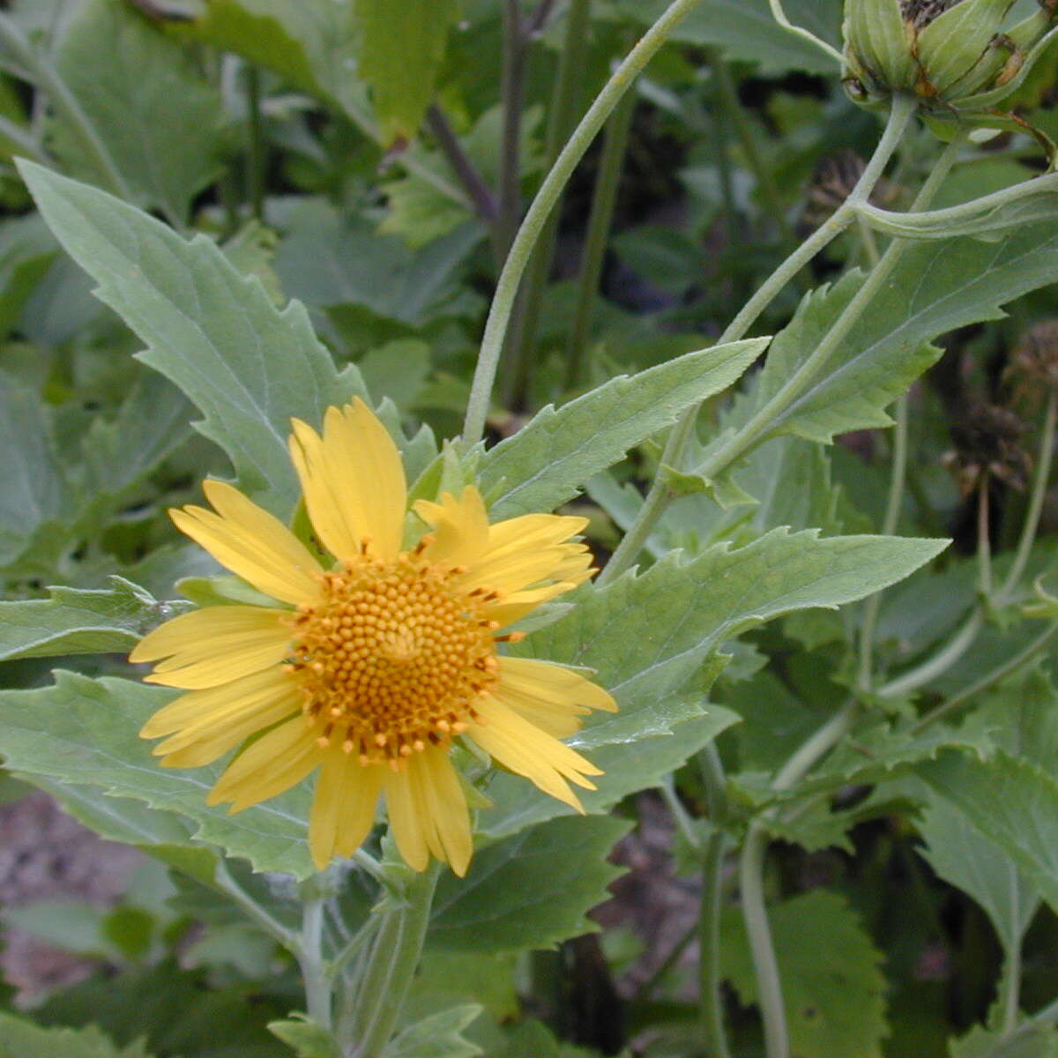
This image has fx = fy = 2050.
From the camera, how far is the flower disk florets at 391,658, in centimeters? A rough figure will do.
Estimated at 19 centimeters.
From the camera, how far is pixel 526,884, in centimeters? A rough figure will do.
Estimated at 26 centimeters.
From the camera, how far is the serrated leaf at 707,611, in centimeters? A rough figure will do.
Estimated at 21 centimeters.
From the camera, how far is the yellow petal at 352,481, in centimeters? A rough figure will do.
Estimated at 19 centimeters.
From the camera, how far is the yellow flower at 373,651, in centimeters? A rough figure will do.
Estimated at 20 centimeters.
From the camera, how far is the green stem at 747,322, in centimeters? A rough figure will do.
Estimated at 22 centimeters.
